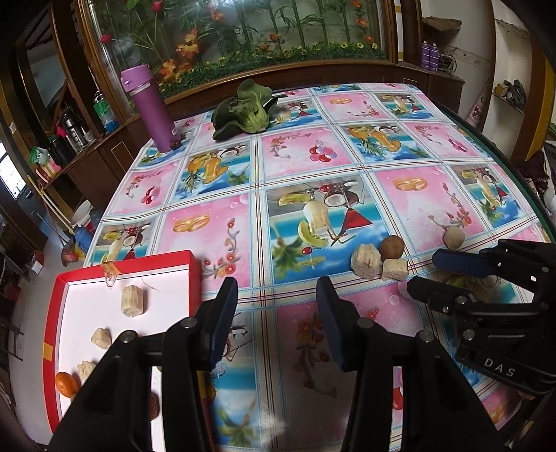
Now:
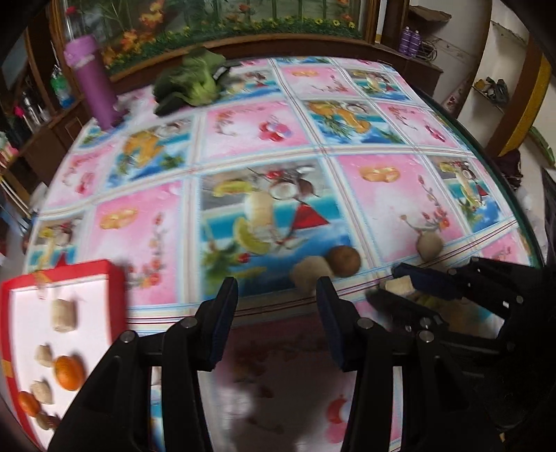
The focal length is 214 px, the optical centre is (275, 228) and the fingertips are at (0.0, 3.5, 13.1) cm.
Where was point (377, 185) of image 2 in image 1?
[409, 193]
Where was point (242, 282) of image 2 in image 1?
[305, 269]
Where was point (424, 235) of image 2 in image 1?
[449, 231]
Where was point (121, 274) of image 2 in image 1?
[199, 266]
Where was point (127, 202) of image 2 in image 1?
[198, 210]
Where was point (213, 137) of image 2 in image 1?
[271, 159]
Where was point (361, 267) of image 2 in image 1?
[402, 254]
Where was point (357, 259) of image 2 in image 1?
[402, 246]
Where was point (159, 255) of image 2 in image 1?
[233, 251]
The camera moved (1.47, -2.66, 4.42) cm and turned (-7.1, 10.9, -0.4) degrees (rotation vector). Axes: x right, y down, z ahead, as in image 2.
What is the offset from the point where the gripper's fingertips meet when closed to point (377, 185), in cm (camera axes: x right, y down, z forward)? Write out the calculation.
In image 1: (409, 193)
Lens distortion: too large to triangulate
Estimated depth ≈ 19.5 cm
Right of the camera ≈ 10.3 cm
Down from the camera ≈ -4.4 cm
Offset = (right, down, depth) - fingertips = (10.3, -4.4, 19.5) - (0.0, 3.5, 13.1) = (10.3, -7.9, 6.4) cm
Between the fingers? no
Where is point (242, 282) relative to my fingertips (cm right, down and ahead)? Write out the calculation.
In image 1: (305, 269)
Lens distortion: small
Corrected for the turn = (305, 269) rotated by (7.1, -10.9, 0.4) degrees = (264, 242)
Parallax in y = 242 - 282 = -40 px
Pixels from centre = 242 - 228 = 14 px
Depth = (focal length * move down - pixels from centre * move ahead) / parallax = (214 * (-2.66) - 14 * 4.42) / (-40) = (-569.24 - 61.88) / (-40) = -631.12 / (-40) = 15.8 cm
Right of the camera = (x - centre x) * depth / focal length = (242 - 275) * 15.8 / 214 = -2.4 cm
Down from the camera = (y - centre y) * depth / focal length = (282 - 228) * 15.8 / 214 = 4.0 cm
Offset = (right, down, depth) - fingertips = (-2.4, 4.0, 15.8) - (0.0, 3.5, 13.1) = (-2.4, 0.5, 2.7) cm
Between the fingers? no
